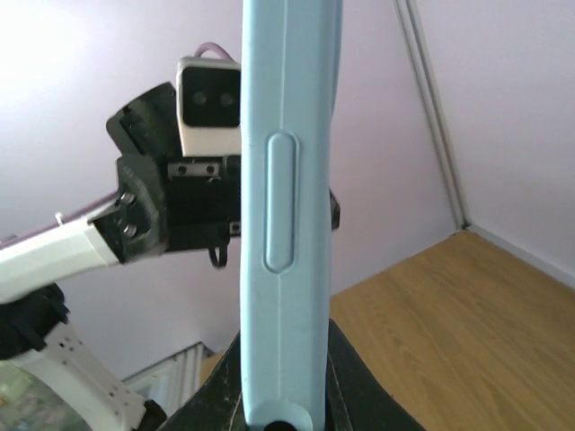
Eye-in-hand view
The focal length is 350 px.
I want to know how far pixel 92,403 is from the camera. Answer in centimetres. The range from the camera to pixel 92,403 is 48.1 centimetres.
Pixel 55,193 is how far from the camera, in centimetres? The camera is separated from pixel 55,193 by 69.1 centimetres.
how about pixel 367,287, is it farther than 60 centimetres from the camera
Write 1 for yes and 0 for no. 1
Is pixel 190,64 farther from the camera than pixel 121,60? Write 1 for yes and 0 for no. 0
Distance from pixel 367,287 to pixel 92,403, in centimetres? From pixel 92,403 to pixel 367,287 it is 56.2 centimetres.
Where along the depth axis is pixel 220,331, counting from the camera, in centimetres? The camera is separated from pixel 220,331 by 88.5 centimetres.
